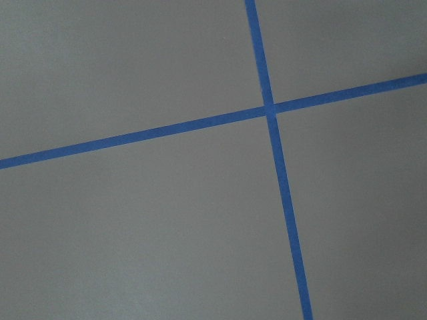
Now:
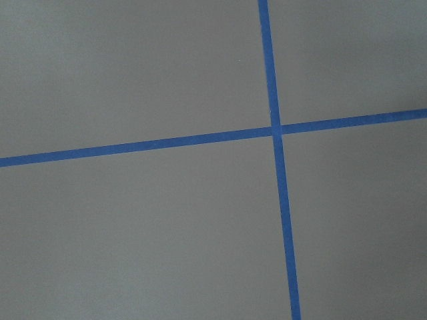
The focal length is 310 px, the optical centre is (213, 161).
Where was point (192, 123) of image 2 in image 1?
[181, 109]
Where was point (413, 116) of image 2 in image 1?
[415, 82]
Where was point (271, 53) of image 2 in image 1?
[258, 27]
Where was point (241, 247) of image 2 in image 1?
[243, 233]
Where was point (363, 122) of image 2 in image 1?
[362, 93]
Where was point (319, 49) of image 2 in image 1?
[309, 18]
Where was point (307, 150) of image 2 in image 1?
[303, 128]
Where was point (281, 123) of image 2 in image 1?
[275, 102]
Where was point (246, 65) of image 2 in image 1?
[232, 42]
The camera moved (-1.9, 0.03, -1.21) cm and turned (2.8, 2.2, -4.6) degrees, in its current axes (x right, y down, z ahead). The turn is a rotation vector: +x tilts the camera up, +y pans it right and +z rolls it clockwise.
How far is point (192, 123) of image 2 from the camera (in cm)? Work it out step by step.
Same point in image 1: (181, 109)
Lens distortion: small
Without the rotation = (181, 109) rotated by (-2.8, -2.2, 4.6) degrees = (173, 121)
Shift in x = 173 − 192 = -19 px
Pixels from centre = 173 − 213 = -40 px
Depth = (focal length × move right − pixels from centre × move ahead) / shift = (310 × (-1.9) − (-40) × (-1.21)) / (-19) = (-589 − 48.4) / (-19) = -637.4 / (-19) = 33.5 cm
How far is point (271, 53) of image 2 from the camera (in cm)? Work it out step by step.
Same point in image 1: (258, 27)
Lens distortion: small
Without the rotation = (258, 27) rotated by (-2.8, -2.2, 4.6) degrees = (255, 49)
Shift in x = 255 − 271 = -16 px
Pixels from centre = 255 − 213 = 42 px
Depth = (focal length × move right − pixels from centre × move ahead) / shift = (310 × (-1.9) − 42 × (-1.21)) / (-16) = (-589 − (-50.82)) / (-16) = -538.18 / (-16) = 33.6 cm
